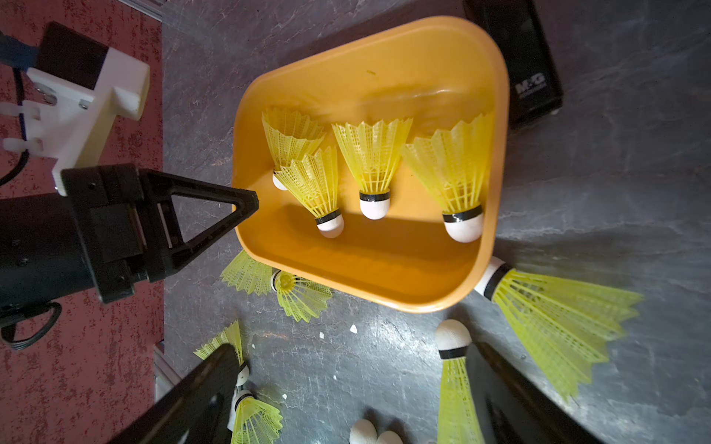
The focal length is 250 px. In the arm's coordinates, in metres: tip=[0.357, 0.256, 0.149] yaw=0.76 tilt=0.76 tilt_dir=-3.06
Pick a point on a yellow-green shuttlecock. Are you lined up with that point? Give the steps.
Yellow-green shuttlecock: pixel (564, 315)
Spot straight below the gripper: (420, 306)
Gap right in the picture: about 0.069 m
Gap up in the picture: about 0.004 m
Picture right, in the arm's axes = (cos(yaw), sin(yaw)) = (cos(0.76), sin(0.76)) = (0.725, 0.689)
Picture up, in the arm's axes = (-sin(yaw), cos(yaw)) = (-0.689, 0.725)
Move = gap right * picture right + gap up * picture up = 0.069 * (0.725, 0.689) + 0.004 * (-0.689, 0.725) = (0.047, 0.050) m
New position = tip + move = (0.357, 0.256) + (0.047, 0.050) = (0.404, 0.306) m
Distance to move = sqrt(0.047^2 + 0.050^2) = 0.069 m
Lined up (within 0.02 m)? 0.069 >= 0.02, so no
